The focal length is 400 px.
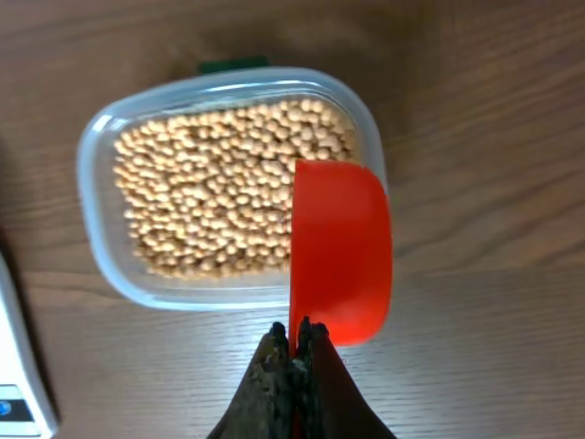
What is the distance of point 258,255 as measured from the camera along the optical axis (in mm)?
226

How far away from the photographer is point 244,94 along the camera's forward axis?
19.3 cm

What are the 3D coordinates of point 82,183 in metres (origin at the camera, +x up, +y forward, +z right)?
(0.020, 0.210, -0.114)

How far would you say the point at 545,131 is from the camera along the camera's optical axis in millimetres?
233

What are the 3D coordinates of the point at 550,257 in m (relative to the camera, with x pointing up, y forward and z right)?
(-0.024, 0.247, 0.159)

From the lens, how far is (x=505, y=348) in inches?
10.34

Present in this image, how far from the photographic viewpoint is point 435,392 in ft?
0.909

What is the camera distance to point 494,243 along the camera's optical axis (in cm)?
25.1

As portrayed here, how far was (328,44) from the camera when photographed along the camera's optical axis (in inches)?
9.60

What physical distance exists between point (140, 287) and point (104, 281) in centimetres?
10.5

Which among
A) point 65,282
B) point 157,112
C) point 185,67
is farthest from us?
point 65,282

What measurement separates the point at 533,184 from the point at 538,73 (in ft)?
0.210

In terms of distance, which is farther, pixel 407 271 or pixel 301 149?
pixel 407 271

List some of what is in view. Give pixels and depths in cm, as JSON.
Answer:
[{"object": "beans", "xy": [212, 183], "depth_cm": 21.9}]

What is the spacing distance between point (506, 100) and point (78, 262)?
0.320m

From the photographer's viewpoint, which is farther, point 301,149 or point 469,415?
point 469,415

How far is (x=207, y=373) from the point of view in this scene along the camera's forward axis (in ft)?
1.004

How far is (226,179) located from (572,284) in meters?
0.221
